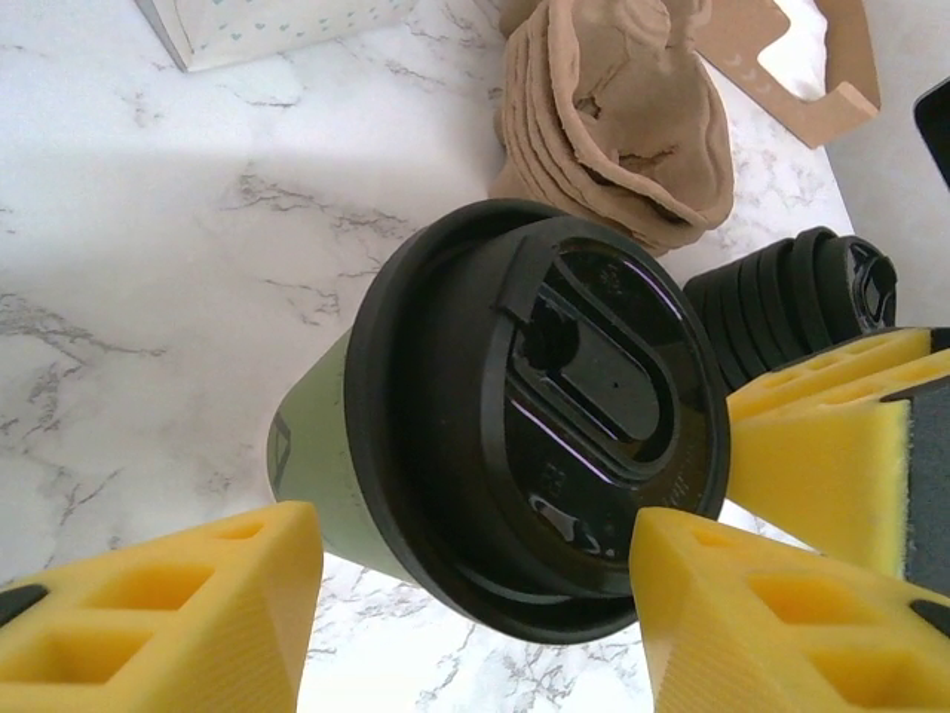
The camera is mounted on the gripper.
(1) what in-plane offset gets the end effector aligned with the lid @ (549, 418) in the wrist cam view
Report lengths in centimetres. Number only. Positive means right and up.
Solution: 1.1, 1.7
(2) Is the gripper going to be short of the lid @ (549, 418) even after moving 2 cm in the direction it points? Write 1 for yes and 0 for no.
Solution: 0
